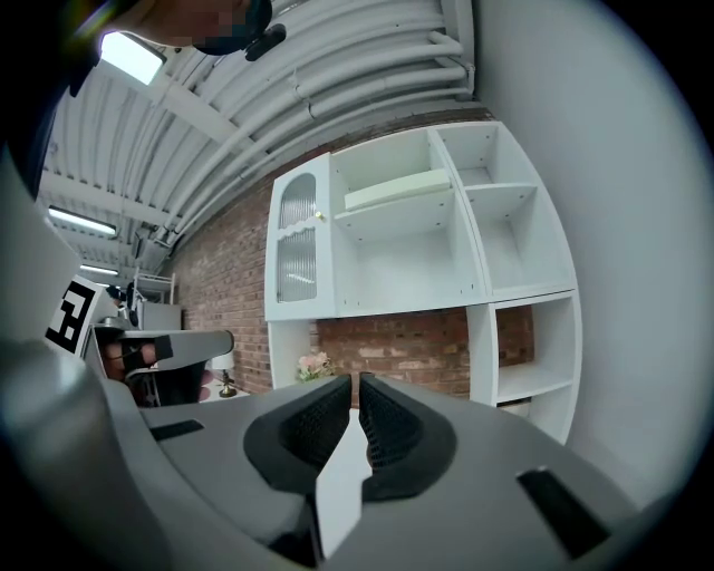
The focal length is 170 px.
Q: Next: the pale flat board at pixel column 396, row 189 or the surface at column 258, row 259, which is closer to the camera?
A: the pale flat board at pixel column 396, row 189
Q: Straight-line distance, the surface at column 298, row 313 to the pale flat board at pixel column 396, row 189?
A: approx. 48.3 centimeters
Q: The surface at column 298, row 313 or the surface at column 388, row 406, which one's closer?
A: the surface at column 388, row 406
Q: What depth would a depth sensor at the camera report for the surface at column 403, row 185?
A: approx. 44.1 centimeters
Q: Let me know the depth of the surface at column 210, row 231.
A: approx. 149.7 centimeters
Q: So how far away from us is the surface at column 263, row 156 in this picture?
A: approx. 106.4 centimeters
